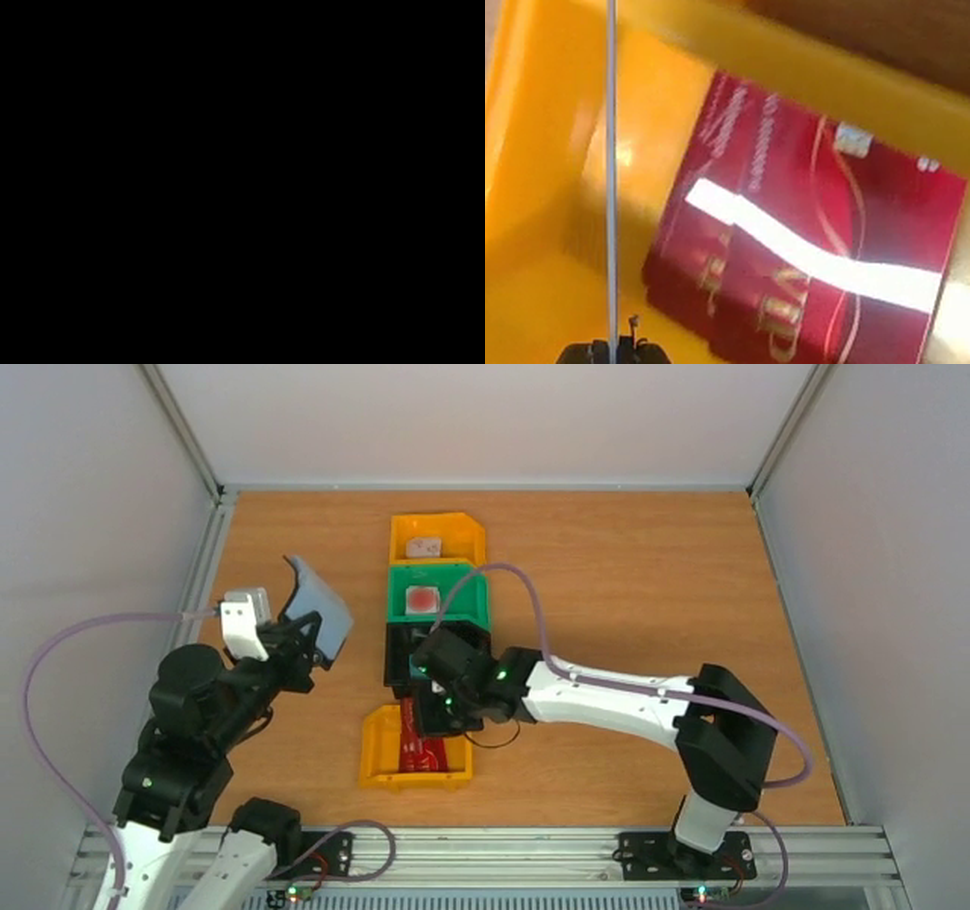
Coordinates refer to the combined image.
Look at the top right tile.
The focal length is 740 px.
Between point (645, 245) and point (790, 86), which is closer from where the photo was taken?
point (790, 86)

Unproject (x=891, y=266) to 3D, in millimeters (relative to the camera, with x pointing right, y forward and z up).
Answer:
(39, 189, -20)

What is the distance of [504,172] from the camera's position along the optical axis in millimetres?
199

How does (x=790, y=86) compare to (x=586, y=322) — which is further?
(x=586, y=322)

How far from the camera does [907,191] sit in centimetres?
18.2

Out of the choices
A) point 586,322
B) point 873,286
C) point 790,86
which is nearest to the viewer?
point 790,86

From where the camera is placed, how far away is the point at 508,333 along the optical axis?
0.663 feet

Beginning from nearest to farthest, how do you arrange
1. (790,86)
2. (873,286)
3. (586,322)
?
(790,86) < (873,286) < (586,322)

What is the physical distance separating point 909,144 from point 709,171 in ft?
0.272

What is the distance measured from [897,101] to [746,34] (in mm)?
30

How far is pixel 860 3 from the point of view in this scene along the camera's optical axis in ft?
0.625

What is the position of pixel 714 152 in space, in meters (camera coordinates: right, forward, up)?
(-0.004, 0.204, 0.008)

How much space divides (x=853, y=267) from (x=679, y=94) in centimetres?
6.8

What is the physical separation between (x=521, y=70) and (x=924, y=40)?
0.102 metres

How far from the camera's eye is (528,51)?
18.4cm

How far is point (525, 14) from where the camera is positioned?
0.178 m

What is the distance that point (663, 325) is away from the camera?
22.1cm

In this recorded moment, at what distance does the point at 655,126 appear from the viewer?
21.9 cm

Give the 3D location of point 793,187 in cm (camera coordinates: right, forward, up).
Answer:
(1.6, 19.4, -0.1)

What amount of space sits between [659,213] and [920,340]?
3.14 inches

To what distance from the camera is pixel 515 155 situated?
0.199 m
